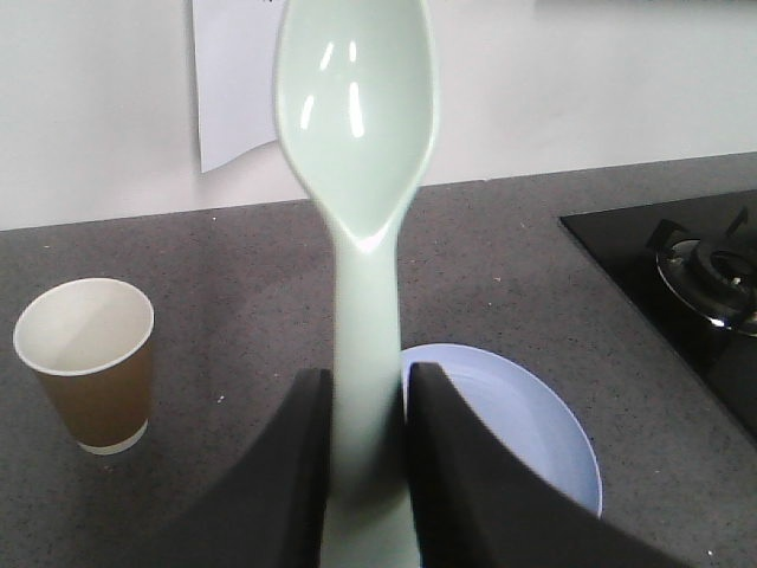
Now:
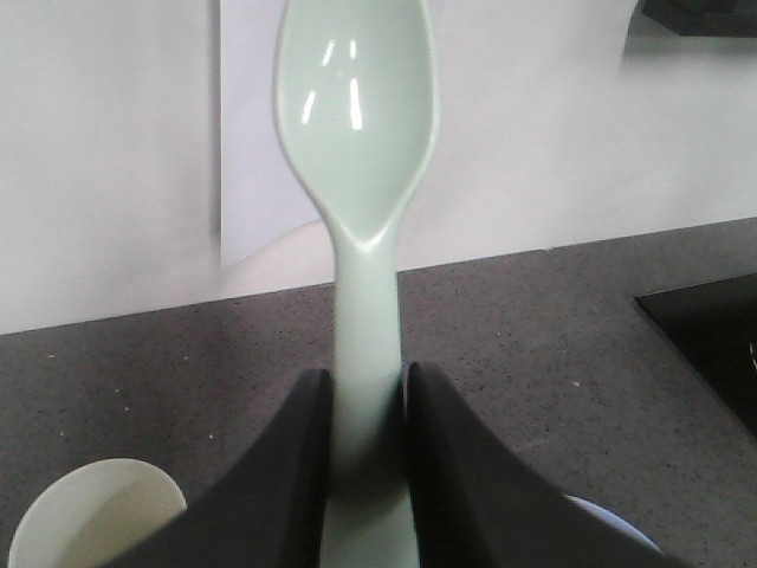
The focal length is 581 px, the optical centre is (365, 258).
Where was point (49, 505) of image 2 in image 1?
[45, 309]
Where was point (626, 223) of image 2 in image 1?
[558, 158]
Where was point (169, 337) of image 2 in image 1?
[149, 237]
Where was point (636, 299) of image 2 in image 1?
[561, 219]
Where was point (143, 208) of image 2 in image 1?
[124, 117]
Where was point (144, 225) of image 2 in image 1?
[126, 133]
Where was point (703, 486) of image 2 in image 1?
[599, 354]
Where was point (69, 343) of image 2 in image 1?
[62, 238]
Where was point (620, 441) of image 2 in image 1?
[532, 320]
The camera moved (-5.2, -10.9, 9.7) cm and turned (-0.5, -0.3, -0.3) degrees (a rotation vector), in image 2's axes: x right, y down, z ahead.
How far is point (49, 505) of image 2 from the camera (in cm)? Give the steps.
In image 1: (45, 309)
Lens distortion: small
Without the rotation = (45, 309) rotated by (0.5, 0.3, 0.3) degrees = (49, 302)
Disparity in y = 302 - 505 = -203 px
Pixels from centre = 302 - 258 = 44 px
Depth = (focal length * move down - pixels from centre * move ahead) / disparity = (581 * (-10.9) - 44 * 9.7) / (-203) = (-6332.9 - 426.8) / (-203) = -6759.7 / (-203) = 33.3 cm
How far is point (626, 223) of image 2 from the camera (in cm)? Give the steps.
In image 1: (558, 158)
Lens distortion: small
Without the rotation = (558, 158) rotated by (0.5, 0.3, 0.3) degrees = (562, 154)
Disparity in y = 154 - 223 = -69 px
Pixels from centre = 154 - 258 = -104 px
Depth = (focal length * move down - pixels from centre * move ahead) / disparity = (581 * (-10.9) - (-104) * 9.7) / (-69) = (-6332.9 - (-1008.8)) / (-69) = -5324.1 / (-69) = 77.2 cm
